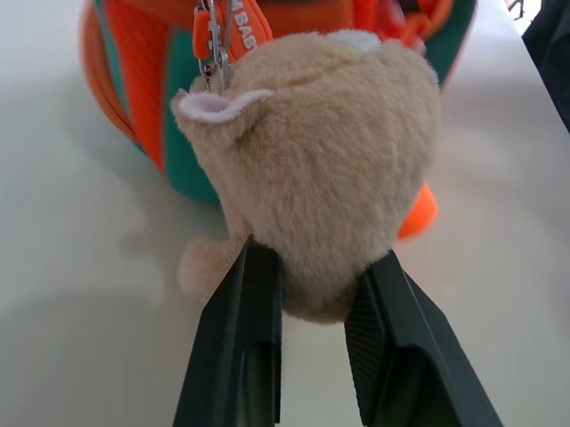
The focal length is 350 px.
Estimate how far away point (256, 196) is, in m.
0.073
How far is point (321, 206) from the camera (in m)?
0.069
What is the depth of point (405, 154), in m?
0.072
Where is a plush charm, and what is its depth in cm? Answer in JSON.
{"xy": [321, 170], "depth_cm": 6.9}
